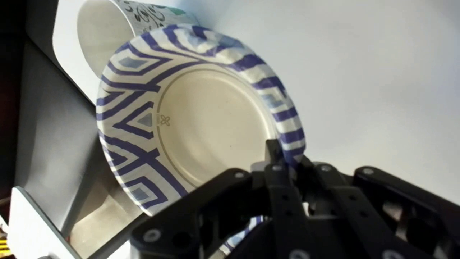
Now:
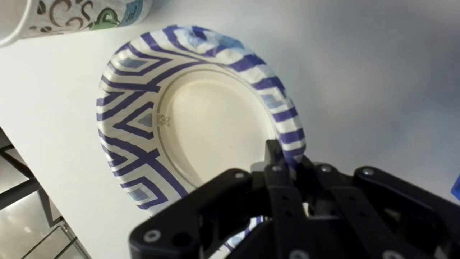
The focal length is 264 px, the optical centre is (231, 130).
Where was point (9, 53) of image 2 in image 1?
hidden
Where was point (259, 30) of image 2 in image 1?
[271, 25]
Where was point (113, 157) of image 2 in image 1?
moved
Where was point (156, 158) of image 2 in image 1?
moved
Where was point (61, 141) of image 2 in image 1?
hidden
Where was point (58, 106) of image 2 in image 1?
hidden
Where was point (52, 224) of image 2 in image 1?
hidden
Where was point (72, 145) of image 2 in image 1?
hidden
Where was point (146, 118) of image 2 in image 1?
moved
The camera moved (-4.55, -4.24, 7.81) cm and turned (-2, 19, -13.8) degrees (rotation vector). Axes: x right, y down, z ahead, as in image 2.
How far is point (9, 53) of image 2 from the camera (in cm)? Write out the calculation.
Match in image 1: hidden, so can't triangulate
Estimated depth ≈ 28.9 cm
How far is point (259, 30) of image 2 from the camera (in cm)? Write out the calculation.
Match in image 1: (271, 25)
Lens distortion: small
Corrected for the turn = (271, 25) rotated by (2, -19, 13.8) degrees = (209, 17)
Shift in x = 209 - 259 = -50 px
Pixels from centre = 209 - 231 = -22 px
Depth = (focal length * move right - pixels from centre * move ahead) / shift = (264 * (-4.55) - (-22) * 7.81) / (-50) = (-1201.2 - (-171.82)) / (-50) = -1029.38 / (-50) = 20.6 cm
